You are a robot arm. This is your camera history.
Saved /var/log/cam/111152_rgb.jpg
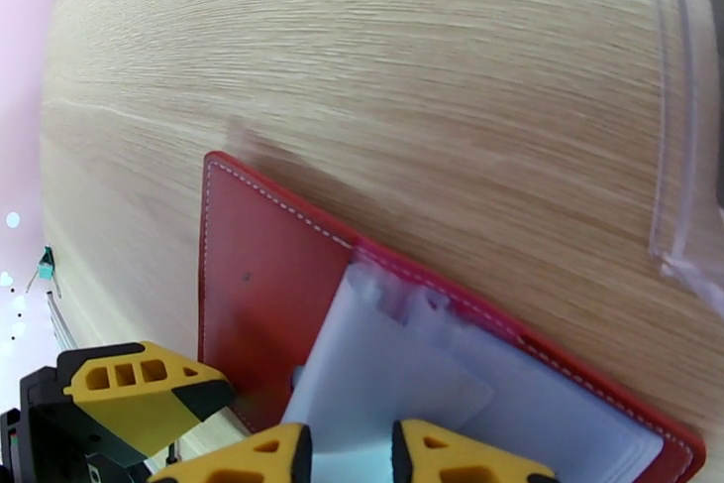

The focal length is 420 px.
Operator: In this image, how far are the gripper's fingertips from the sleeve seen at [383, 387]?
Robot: Approximately 1.4 cm.
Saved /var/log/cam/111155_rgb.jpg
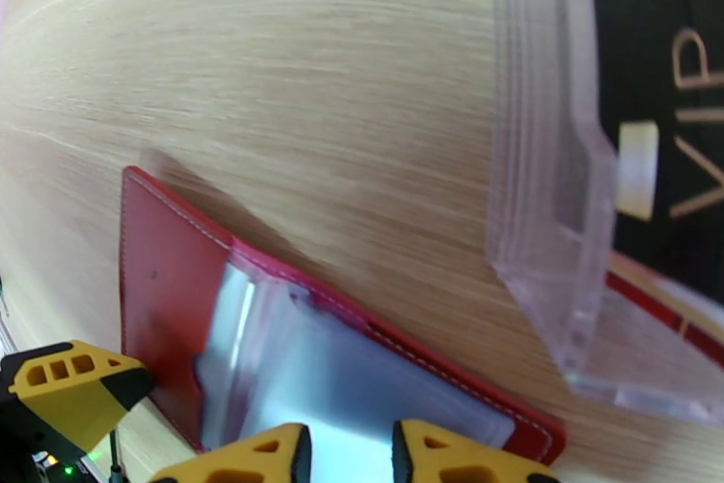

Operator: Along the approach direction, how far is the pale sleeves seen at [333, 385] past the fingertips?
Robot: Approximately 1.7 cm.
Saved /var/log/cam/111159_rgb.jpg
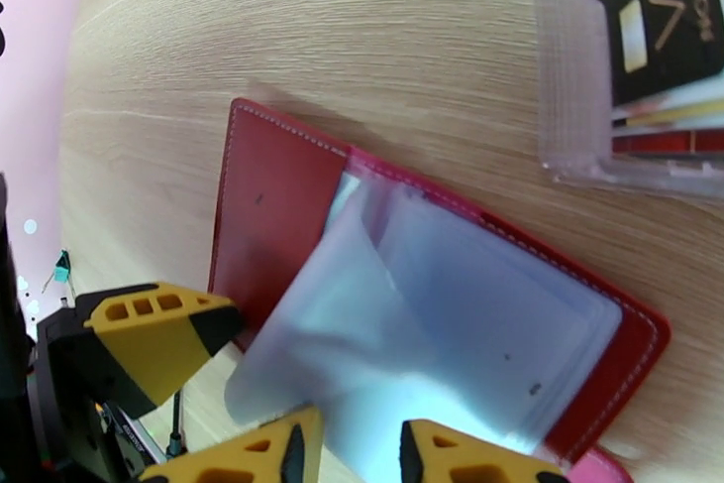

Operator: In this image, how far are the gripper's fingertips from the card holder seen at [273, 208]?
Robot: Approximately 8.9 cm.
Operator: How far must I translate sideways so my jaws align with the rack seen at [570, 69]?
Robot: 5.1 cm to the right.
